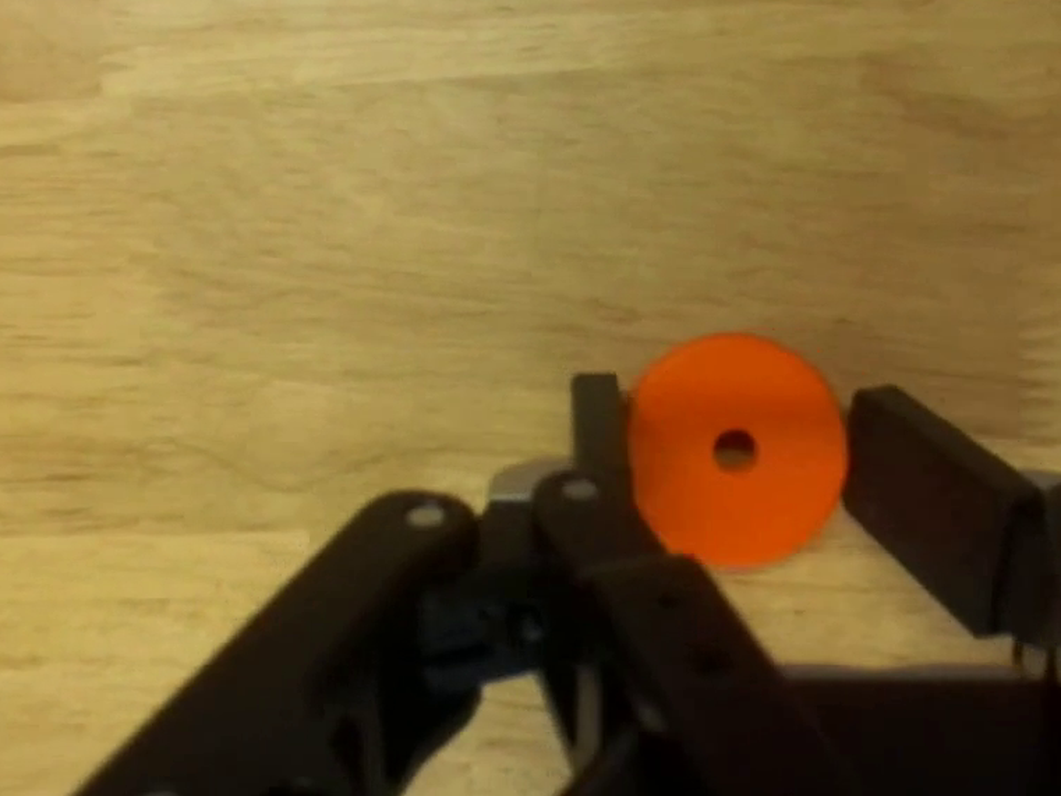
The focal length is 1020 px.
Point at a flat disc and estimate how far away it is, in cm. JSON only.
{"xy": [697, 471], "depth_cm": 15.4}
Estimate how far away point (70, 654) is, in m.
0.18
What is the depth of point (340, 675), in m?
0.09
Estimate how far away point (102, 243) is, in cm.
17.8
